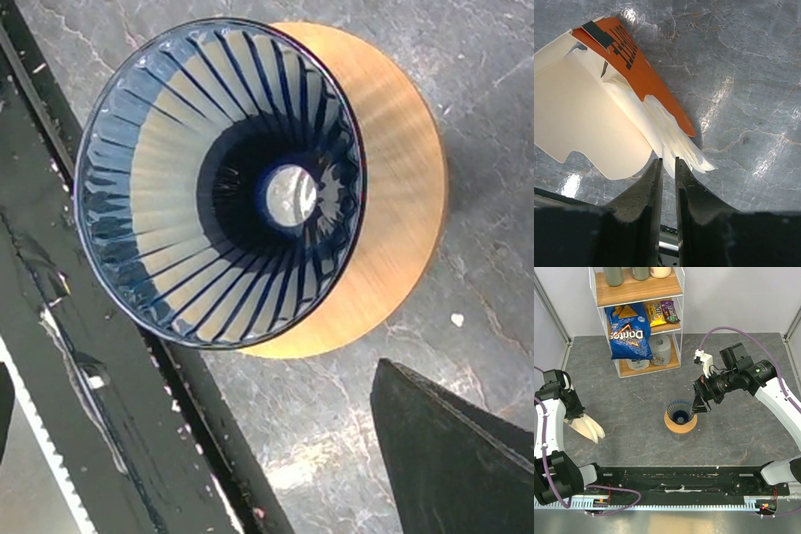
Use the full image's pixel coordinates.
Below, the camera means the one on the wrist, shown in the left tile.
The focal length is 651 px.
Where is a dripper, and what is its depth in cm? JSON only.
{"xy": [166, 224], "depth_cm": 24.0}
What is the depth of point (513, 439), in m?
0.097
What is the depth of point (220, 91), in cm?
21.2
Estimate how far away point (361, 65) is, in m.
0.216
